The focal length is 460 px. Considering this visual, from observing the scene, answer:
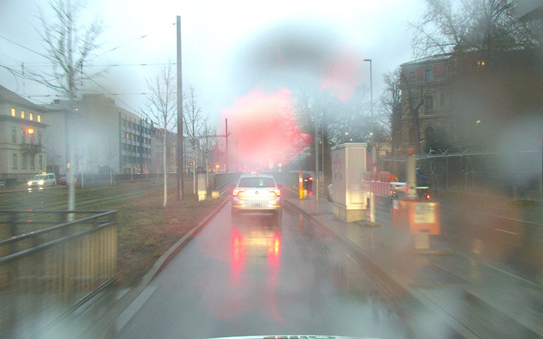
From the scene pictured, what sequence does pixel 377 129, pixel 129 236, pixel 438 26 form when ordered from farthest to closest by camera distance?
pixel 377 129
pixel 129 236
pixel 438 26

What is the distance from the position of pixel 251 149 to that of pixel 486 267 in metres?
10.5

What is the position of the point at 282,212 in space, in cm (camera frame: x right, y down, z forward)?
(19, 138, 1432)

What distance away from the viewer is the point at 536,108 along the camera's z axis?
4100 mm

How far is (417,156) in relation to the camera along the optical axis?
848 centimetres

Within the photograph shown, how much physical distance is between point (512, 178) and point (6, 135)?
78347 mm

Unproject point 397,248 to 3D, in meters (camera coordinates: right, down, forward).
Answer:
(2.13, 1.36, 8.01)

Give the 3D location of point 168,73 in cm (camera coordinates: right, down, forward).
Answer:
(-457, -376, 1940)

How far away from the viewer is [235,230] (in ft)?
46.7

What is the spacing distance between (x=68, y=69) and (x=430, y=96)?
23.4 feet

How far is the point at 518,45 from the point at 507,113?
590 millimetres

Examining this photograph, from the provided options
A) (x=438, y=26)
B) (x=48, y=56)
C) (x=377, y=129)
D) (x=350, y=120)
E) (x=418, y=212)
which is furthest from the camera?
(x=350, y=120)

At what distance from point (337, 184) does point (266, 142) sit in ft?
8.34

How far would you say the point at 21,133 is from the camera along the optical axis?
240 ft

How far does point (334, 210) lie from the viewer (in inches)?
572

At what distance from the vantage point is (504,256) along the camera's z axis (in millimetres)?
3860

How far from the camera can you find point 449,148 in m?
4.44

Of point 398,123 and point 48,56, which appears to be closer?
point 48,56

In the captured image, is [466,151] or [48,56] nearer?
[466,151]

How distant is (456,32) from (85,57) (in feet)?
24.6

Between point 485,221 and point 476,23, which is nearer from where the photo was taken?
point 485,221

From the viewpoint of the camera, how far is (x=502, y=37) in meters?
4.12

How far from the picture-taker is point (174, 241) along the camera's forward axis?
30.7 ft
